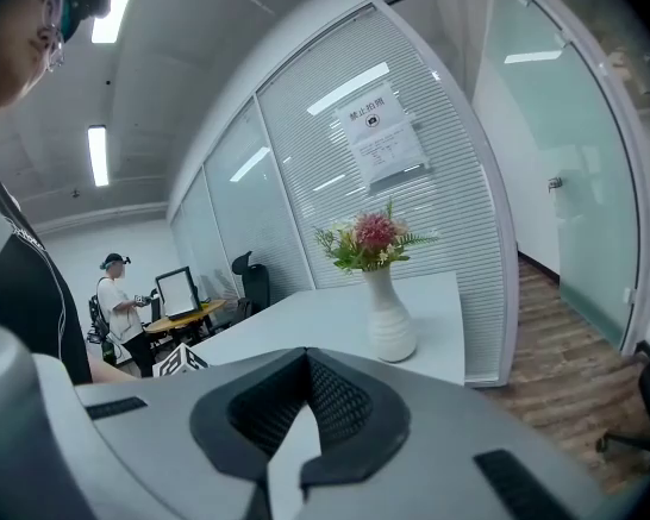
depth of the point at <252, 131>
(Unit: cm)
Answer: Depth: 125.7 cm.
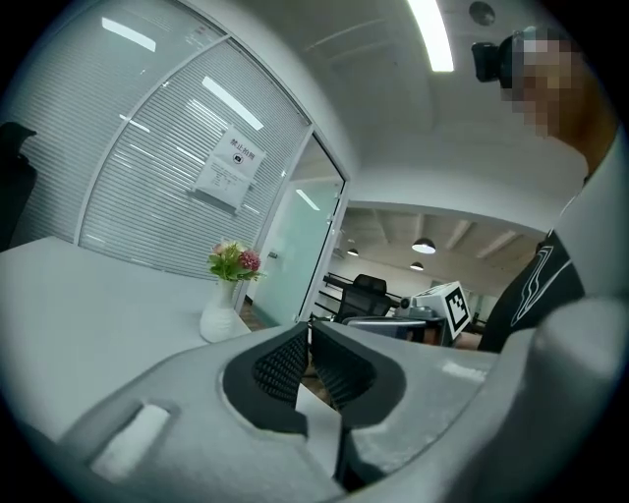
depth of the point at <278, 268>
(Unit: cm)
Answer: Depth: 221.9 cm.
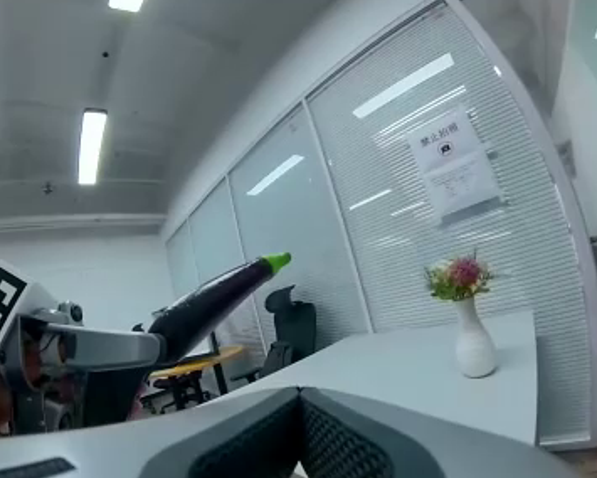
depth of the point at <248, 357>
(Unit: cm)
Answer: Depth: 239.8 cm.
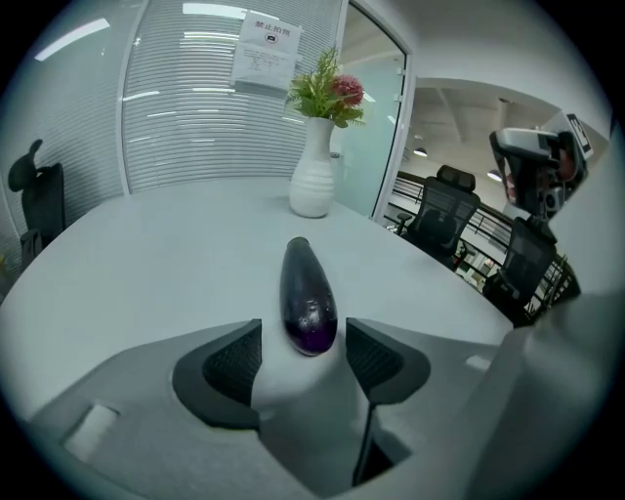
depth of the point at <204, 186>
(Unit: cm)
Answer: Depth: 50.3 cm.
